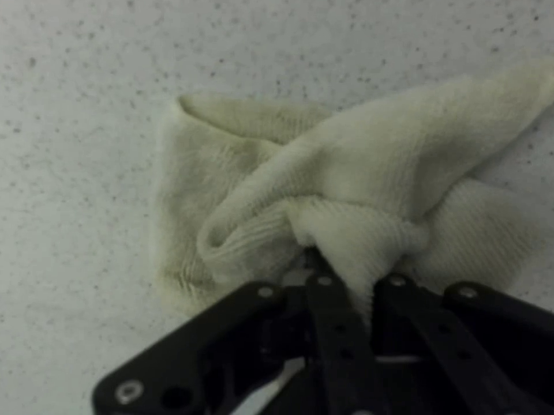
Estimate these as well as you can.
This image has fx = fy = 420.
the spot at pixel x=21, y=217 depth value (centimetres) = 17
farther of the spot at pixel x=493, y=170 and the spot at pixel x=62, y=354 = spot at pixel x=62, y=354
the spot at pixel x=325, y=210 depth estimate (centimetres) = 14
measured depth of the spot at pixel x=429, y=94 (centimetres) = 14
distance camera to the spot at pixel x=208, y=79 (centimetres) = 14
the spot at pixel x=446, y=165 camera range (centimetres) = 15
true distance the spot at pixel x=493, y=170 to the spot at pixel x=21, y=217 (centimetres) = 19
